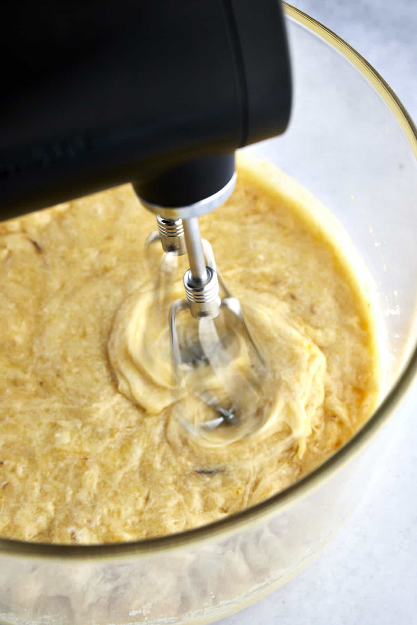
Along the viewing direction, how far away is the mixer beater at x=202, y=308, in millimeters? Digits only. 469
